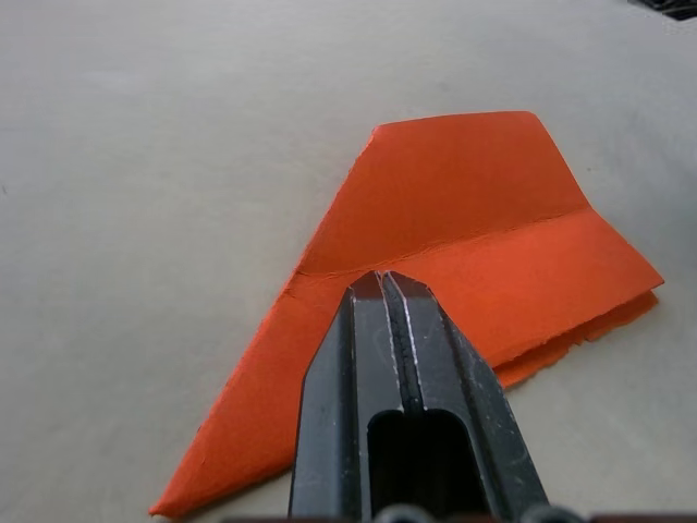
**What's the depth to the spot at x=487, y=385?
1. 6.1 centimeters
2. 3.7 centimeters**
1. 6.1 centimeters

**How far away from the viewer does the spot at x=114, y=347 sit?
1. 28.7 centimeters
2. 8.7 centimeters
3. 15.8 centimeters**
2. 8.7 centimeters

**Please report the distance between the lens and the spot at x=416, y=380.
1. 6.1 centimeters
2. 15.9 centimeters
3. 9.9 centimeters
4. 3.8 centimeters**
1. 6.1 centimeters

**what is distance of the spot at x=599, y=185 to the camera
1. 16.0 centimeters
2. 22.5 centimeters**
1. 16.0 centimeters

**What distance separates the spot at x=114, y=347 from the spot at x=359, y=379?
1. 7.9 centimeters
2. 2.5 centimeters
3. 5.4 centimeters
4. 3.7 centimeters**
3. 5.4 centimeters

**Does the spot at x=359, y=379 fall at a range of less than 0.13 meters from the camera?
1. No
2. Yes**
2. Yes

